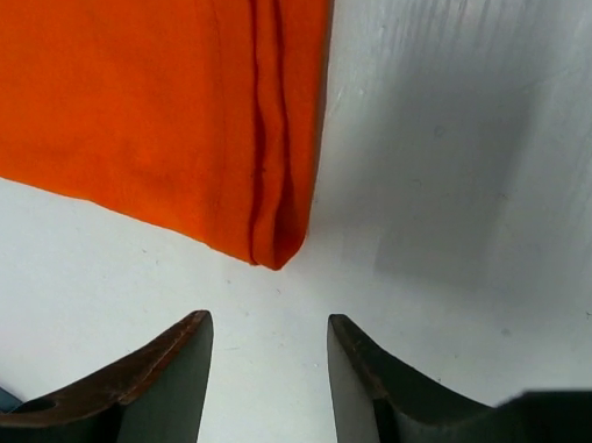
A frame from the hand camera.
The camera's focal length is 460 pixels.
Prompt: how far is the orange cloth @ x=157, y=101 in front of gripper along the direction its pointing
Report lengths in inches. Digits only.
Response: 2.7

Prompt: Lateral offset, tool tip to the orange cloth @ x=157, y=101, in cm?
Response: left by 4.1

